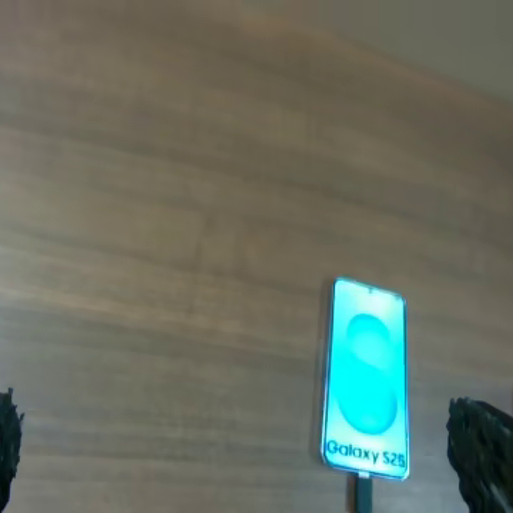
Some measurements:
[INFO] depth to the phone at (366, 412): 34.3 centimeters
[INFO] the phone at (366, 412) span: 14.8 centimeters
